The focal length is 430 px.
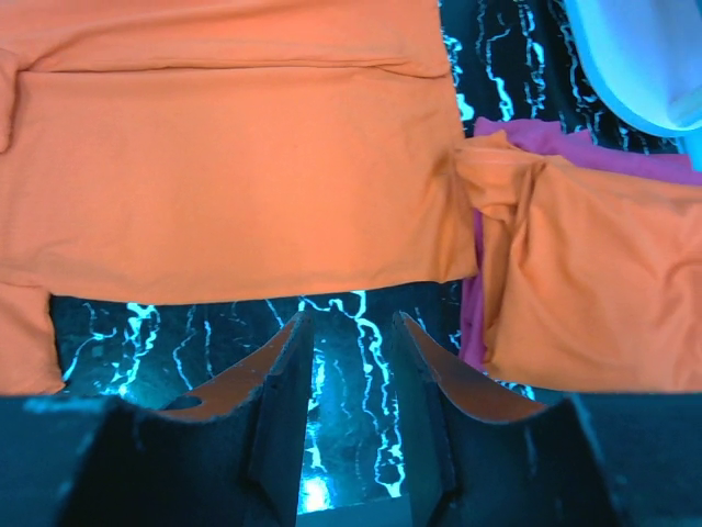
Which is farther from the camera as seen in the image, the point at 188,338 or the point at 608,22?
the point at 608,22

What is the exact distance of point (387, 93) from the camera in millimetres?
418

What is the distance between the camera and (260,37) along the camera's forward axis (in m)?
0.402

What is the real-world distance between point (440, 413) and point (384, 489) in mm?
304

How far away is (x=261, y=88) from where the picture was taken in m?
0.394

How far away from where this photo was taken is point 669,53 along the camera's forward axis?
47.1cm

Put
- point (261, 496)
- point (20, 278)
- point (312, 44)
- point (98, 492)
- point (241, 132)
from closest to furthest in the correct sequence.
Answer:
point (98, 492) < point (261, 496) < point (20, 278) < point (241, 132) < point (312, 44)

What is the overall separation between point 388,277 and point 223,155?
17.9cm

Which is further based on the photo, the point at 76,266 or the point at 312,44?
the point at 312,44

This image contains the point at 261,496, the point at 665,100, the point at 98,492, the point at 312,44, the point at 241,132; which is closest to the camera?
the point at 98,492

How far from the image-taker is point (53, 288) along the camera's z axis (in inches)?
12.66

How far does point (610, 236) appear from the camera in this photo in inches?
12.55

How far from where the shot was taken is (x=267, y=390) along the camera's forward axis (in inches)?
3.28

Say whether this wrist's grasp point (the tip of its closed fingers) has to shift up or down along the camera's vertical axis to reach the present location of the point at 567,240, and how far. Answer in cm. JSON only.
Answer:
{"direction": "up", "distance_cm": 3.9}

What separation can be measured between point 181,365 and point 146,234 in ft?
0.358

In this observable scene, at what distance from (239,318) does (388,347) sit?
12.6cm

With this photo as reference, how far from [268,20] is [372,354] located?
32.8 cm

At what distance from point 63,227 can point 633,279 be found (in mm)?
445

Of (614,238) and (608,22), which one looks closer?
(614,238)

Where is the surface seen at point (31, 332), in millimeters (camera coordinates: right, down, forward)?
(-238, 47, 312)

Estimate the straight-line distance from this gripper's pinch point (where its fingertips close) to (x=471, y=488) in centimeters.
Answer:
9.2

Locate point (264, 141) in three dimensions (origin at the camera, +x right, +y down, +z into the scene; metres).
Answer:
(-0.081, -0.114, 0.384)

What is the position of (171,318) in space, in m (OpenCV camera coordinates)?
(-0.145, 0.040, 0.338)

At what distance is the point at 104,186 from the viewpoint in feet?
1.144

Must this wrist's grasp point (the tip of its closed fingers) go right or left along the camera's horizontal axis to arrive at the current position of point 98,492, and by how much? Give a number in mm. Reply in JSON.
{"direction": "left", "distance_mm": 19}

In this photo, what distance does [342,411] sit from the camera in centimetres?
34.6

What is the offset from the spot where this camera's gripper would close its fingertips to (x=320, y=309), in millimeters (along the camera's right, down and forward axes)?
(-27, 15, 213)
